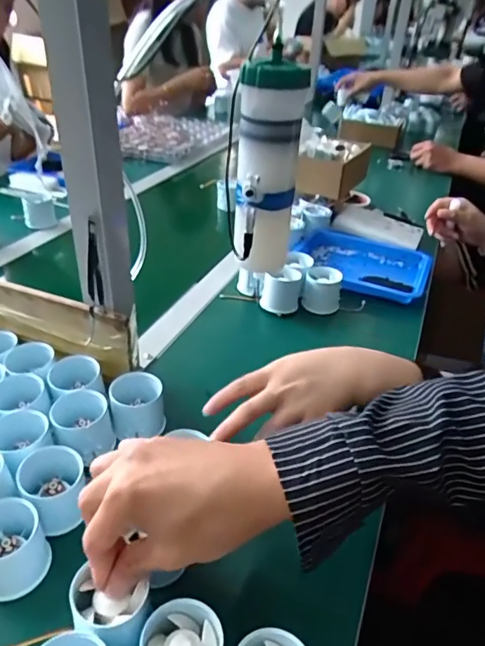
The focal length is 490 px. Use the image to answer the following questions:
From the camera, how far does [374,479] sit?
0.302 meters

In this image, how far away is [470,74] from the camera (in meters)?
1.665

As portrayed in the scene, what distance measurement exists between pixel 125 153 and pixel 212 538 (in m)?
1.311

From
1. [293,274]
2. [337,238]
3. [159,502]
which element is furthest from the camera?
[337,238]

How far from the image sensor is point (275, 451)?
317mm

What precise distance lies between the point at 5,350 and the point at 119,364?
14.3 cm

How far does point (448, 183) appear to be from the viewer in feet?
4.942

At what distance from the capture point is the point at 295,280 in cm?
70.6

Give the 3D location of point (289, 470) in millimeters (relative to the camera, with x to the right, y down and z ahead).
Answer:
(29, 91, 305)

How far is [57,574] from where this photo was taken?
0.397 meters

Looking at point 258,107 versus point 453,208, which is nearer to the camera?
point 258,107

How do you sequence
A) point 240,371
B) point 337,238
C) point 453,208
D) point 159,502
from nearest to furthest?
point 159,502
point 240,371
point 453,208
point 337,238

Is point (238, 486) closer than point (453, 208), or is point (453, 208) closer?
point (238, 486)

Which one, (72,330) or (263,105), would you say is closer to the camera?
(263,105)

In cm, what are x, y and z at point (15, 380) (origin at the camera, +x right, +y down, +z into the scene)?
(-22.9, 5.8, 49.8)

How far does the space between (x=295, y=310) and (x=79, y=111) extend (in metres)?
0.407

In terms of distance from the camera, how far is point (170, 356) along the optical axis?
2.060 feet

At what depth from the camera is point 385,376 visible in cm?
43.2

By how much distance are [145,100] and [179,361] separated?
5.627ft

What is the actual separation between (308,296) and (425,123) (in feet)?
5.226

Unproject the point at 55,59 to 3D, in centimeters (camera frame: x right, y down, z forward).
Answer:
(-15.0, -21.2, 39.7)

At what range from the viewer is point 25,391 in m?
0.499

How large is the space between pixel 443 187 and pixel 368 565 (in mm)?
1397
